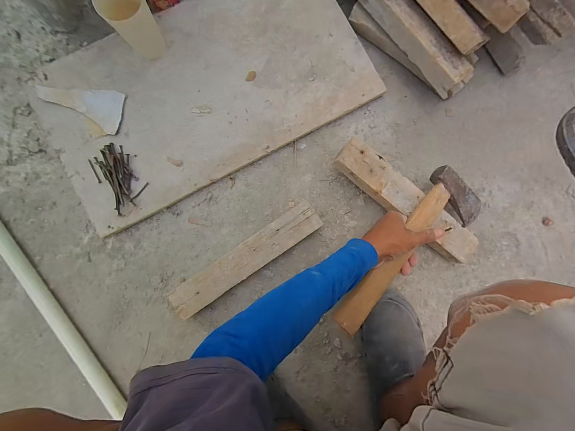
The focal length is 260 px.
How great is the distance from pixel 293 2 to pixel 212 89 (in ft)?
0.789

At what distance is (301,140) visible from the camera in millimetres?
514

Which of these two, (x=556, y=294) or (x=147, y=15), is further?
(x=147, y=15)

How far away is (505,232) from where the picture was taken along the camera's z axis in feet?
1.651

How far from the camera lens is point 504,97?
52.5 cm

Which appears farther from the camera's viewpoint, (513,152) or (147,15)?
(513,152)

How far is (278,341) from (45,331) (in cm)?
48.6

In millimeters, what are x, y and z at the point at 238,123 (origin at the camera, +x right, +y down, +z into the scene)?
(-96, -180, 498)

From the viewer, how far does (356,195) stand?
510 millimetres

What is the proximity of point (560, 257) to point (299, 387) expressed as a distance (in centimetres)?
56.4

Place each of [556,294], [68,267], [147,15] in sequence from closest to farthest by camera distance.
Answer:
[556,294]
[147,15]
[68,267]

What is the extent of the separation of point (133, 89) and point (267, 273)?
0.442m

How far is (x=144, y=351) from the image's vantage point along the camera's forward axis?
47.7 cm

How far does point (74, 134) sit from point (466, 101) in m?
0.773

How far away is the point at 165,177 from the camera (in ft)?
1.600

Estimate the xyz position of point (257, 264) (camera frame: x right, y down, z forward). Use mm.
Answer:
(-54, 89, 458)

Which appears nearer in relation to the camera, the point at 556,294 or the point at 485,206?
the point at 556,294

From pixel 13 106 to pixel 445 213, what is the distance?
86.7cm

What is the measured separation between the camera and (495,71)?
524 mm

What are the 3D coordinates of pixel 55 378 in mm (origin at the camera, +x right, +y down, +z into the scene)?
(-418, 294, 460)

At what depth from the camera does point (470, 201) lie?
1.524ft

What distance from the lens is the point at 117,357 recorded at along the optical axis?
1.556 ft

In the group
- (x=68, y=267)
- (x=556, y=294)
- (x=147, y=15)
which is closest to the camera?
(x=556, y=294)
